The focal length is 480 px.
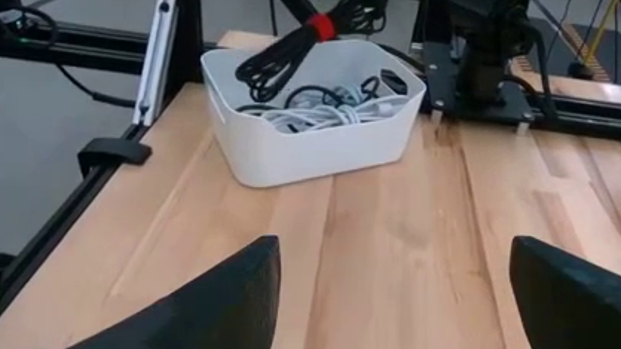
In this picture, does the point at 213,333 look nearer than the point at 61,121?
Yes

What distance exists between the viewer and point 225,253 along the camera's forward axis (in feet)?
1.257

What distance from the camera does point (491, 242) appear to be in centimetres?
40.8

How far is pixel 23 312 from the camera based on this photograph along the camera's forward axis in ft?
1.090

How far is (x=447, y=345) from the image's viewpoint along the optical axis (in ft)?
1.066

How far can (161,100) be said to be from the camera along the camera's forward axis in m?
0.544

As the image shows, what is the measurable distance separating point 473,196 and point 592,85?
1.221 feet

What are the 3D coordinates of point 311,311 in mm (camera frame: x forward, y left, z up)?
(344, -1, -97)

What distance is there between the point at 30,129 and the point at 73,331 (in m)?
1.924

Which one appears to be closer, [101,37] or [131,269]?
[131,269]

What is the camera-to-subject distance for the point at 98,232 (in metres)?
0.395

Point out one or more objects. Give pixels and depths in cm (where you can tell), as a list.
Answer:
- white bin (317,124): 44.3 cm
- dark cable (384,82)
- red tie (321,27)

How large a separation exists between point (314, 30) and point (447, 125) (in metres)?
0.216

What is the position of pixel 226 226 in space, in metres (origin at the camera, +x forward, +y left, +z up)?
(0.408, 0.068, -0.043)

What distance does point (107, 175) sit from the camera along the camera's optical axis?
0.452 m

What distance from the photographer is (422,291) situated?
0.362m

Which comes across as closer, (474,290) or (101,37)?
(474,290)

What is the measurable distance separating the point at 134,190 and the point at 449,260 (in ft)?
0.913
